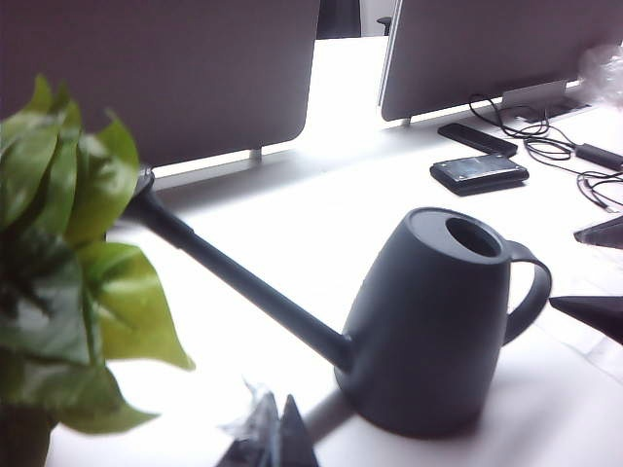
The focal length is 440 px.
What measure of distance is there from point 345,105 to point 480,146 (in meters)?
0.333

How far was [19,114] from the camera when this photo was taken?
7.74 inches

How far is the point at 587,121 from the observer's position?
1179 millimetres

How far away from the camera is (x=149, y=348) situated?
170 mm

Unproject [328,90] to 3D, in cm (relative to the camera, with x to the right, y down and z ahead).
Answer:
(2.3, -37.2, 114.4)

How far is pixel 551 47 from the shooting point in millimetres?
1158

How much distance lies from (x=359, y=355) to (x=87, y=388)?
9.97 inches

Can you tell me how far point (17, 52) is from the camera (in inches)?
18.93

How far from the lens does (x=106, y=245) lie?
18.5 centimetres

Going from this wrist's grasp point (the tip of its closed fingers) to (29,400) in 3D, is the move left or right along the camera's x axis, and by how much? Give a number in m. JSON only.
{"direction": "left", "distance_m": 0.088}

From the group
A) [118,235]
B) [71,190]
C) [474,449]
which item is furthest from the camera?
[118,235]

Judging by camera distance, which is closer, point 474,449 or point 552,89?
point 474,449

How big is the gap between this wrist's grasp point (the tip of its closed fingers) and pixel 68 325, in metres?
0.099

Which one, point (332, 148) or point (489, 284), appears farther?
point (332, 148)

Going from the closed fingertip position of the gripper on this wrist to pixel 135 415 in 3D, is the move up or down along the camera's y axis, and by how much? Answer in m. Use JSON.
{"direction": "down", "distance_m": 0.031}

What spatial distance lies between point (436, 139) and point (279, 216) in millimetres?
471

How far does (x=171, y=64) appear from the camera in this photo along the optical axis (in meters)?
0.591

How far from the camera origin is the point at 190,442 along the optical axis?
35.7cm

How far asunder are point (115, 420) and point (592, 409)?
1.427 ft

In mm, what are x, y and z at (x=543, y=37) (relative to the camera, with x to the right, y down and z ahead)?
(563, -496, 1116)

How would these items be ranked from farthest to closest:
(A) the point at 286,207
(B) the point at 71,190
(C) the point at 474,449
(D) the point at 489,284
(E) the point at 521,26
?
(E) the point at 521,26
(A) the point at 286,207
(C) the point at 474,449
(D) the point at 489,284
(B) the point at 71,190

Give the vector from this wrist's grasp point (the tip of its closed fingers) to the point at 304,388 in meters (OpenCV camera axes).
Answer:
(-0.005, 0.104, 0.313)

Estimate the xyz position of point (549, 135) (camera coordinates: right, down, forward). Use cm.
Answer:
(54.1, -23.3, 104.6)

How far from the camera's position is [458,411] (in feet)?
1.236

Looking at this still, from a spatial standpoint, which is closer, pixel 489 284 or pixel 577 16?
pixel 489 284

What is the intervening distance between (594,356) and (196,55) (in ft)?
2.004

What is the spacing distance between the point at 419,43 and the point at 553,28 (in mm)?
494
